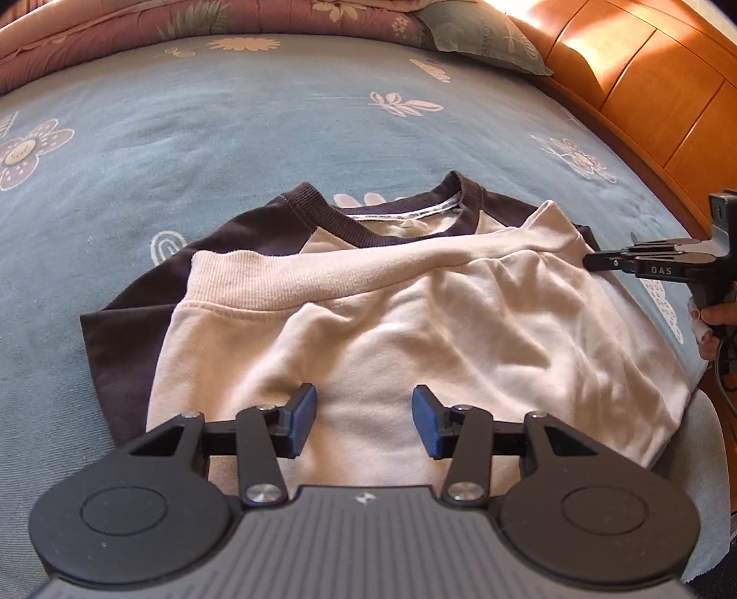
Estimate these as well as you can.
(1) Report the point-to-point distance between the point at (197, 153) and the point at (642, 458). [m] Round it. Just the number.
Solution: 0.47
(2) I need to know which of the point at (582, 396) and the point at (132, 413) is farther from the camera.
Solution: point at (582, 396)
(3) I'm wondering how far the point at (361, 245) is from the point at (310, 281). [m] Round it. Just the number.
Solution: 0.06
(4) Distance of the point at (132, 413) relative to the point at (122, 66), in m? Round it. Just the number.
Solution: 0.66
